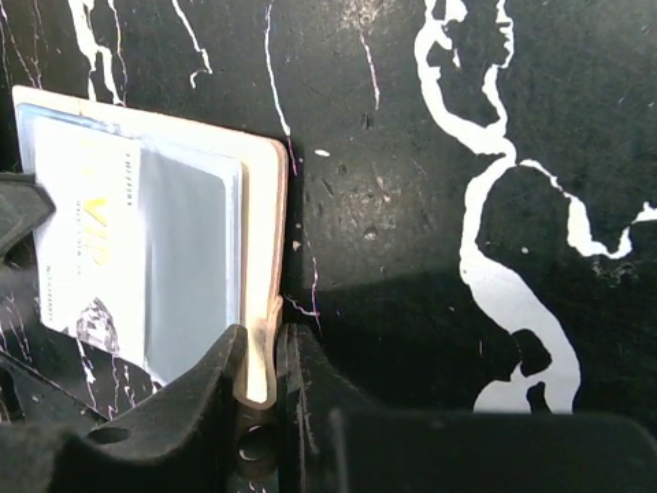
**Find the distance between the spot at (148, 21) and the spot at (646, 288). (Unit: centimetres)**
14.5

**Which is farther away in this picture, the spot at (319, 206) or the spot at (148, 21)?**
spot at (148, 21)

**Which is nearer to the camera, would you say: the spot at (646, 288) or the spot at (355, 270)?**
spot at (646, 288)

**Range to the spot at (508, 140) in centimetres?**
10.3

